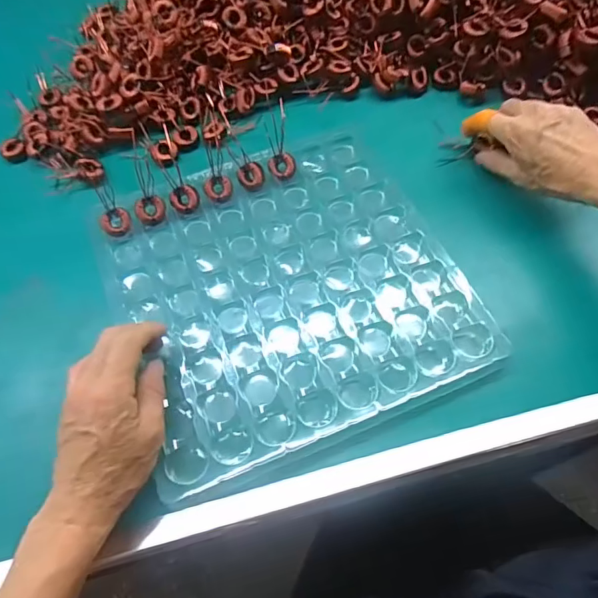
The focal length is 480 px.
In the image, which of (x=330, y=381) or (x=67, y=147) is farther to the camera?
(x=67, y=147)

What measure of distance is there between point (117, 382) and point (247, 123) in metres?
0.333

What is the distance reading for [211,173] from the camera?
475 millimetres

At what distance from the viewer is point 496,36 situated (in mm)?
505

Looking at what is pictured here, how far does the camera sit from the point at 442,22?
516 millimetres

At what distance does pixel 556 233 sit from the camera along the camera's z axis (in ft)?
1.564

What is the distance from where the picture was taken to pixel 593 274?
0.466 meters

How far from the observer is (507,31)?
1.608 ft

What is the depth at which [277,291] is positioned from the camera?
428 millimetres

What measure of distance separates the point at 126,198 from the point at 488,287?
0.381 meters

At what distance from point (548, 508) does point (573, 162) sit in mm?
353

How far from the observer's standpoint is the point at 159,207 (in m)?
0.462

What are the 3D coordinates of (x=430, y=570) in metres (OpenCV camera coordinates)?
(0.147, 0.304, 0.540)

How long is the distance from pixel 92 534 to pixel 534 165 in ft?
1.449

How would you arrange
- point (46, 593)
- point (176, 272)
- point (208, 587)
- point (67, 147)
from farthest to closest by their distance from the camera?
point (208, 587) > point (67, 147) > point (176, 272) > point (46, 593)

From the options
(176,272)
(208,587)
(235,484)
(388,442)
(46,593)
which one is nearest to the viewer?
(46,593)

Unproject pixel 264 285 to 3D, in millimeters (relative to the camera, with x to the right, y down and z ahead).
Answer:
(-31, -12, 431)

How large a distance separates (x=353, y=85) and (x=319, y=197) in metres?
0.157

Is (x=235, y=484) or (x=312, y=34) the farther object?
(x=312, y=34)

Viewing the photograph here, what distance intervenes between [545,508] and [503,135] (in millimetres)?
384

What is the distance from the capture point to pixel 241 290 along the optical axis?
0.426 meters

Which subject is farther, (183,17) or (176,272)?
(183,17)

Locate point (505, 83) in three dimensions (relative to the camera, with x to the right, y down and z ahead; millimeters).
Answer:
(230, -240, 538)
